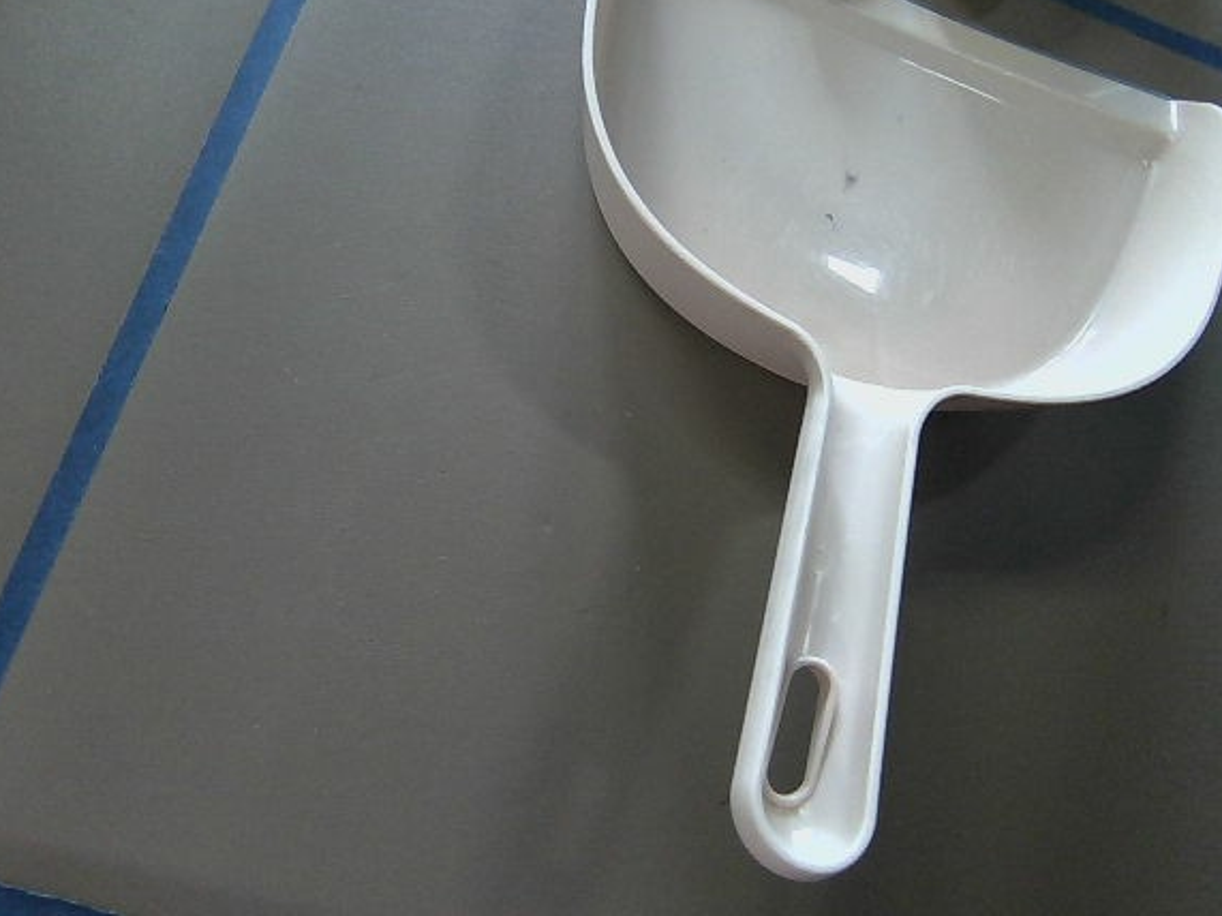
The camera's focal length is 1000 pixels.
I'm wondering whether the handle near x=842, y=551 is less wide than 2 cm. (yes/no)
No.
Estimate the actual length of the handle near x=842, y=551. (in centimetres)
12.5 cm.
